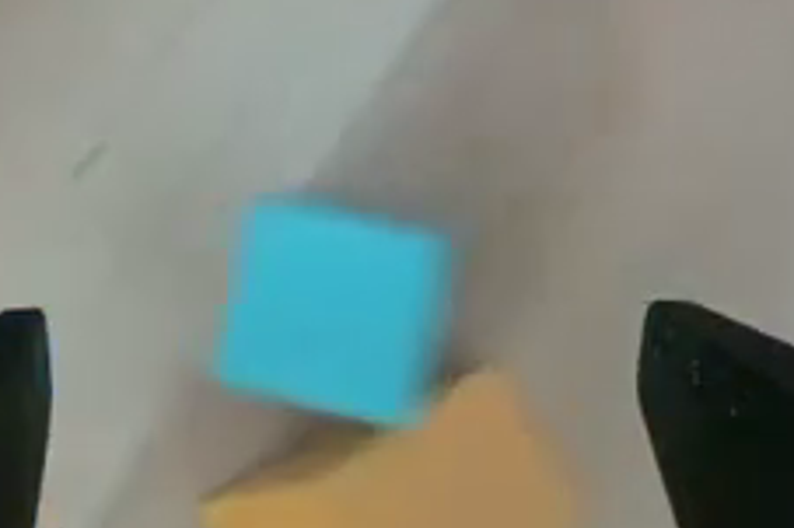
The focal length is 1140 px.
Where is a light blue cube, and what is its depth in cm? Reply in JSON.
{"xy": [330, 309], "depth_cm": 17.1}
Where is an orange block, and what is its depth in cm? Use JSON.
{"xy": [386, 522], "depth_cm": 17.2}
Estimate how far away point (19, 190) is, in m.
0.210
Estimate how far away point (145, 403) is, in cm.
20.6
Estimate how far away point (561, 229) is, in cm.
19.0
